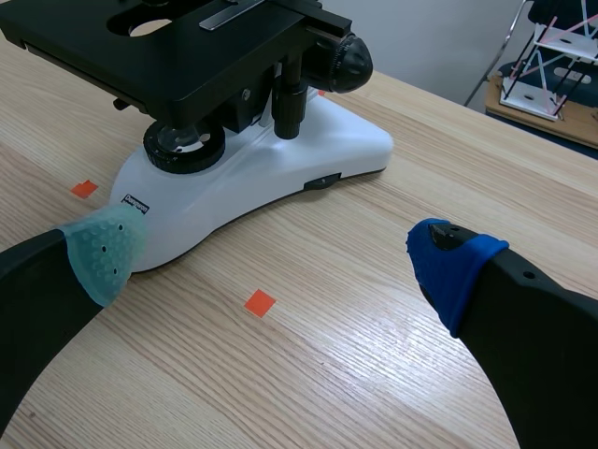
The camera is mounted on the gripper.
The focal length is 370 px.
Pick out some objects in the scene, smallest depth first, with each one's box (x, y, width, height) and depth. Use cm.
1. orange square sticker: [245, 290, 31, 28], 30.9 cm
2. orange square sticker: [71, 180, 27, 19], 36.1 cm

